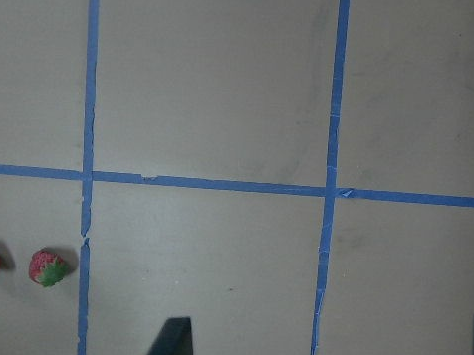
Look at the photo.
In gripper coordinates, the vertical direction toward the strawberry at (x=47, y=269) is down.
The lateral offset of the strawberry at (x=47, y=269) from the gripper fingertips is 25.5 centimetres left.
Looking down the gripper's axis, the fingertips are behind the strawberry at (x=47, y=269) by 27.8 centimetres.
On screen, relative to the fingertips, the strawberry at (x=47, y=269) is higher.
